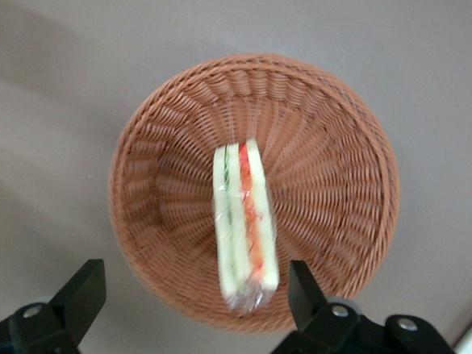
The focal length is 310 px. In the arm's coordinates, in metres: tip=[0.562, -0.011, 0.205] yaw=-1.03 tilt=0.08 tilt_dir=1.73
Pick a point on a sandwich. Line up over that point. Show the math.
Sandwich: at (244, 221)
Where the gripper would land: (220, 200)
Gap right in the image: about 0.023 m
Gap up in the image: about -0.015 m
Image right, in the arm's axes = (cos(yaw), sin(yaw)) = (cos(-1.03), sin(-1.03)) = (0.515, -0.857)
Image up, in the arm's axes = (-sin(yaw), cos(yaw)) = (0.857, 0.515)
Move = gap right * image right + gap up * image up = 0.023 * (0.515, -0.857) + (-0.015) * (0.857, 0.515) = (-0.001, -0.027) m
Goal = tip + move = (0.562, -0.011) + (-0.001, -0.027) = (0.561, -0.038) m
Distance to move = sqrt((-0.001)^2 + (-0.027)^2) = 0.027 m
Lined up already (within 0.02 m)? 0.027 >= 0.02, so no
